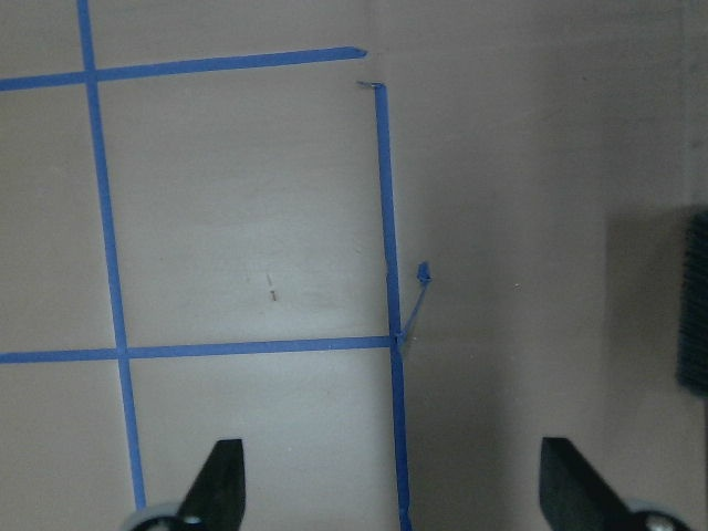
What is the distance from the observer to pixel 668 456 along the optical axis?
434 millimetres

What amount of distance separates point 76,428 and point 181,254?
0.190 meters

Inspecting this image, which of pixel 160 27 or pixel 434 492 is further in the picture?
pixel 434 492

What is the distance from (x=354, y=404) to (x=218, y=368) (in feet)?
0.404

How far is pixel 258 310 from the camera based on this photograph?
17.42 inches

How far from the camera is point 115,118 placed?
1.418 feet

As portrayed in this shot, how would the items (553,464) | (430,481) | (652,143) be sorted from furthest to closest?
(430,481) > (652,143) > (553,464)

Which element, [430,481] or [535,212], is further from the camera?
[430,481]

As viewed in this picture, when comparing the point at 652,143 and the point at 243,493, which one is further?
the point at 652,143

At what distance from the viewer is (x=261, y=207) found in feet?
1.420

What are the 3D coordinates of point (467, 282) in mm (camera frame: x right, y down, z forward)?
(92, 12, 429)

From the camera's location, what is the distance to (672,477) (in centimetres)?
43.6

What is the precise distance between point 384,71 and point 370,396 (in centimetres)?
27.2

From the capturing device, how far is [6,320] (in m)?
0.457

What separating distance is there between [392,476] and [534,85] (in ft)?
1.146

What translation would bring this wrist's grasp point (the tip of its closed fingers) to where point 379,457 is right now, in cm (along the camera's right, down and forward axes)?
(0.8, 10.9, 29.0)

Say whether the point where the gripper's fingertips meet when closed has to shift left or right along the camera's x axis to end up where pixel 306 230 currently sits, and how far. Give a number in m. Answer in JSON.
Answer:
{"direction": "left", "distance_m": 0.054}

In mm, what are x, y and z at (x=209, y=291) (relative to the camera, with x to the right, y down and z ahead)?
(-127, 20, 443)

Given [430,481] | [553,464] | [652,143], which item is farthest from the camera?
[430,481]

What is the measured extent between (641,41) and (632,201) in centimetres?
12.5

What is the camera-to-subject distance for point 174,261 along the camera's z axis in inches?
17.41

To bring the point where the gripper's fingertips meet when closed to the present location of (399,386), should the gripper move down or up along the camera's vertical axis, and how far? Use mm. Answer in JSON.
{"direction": "down", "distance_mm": 45}

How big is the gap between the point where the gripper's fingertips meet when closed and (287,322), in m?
0.291

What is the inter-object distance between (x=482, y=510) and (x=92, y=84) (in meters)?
0.496

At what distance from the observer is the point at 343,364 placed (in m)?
0.443

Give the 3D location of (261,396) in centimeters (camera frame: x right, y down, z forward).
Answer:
(-8.4, 11.3, 45.0)

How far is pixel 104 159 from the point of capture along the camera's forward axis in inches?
17.19
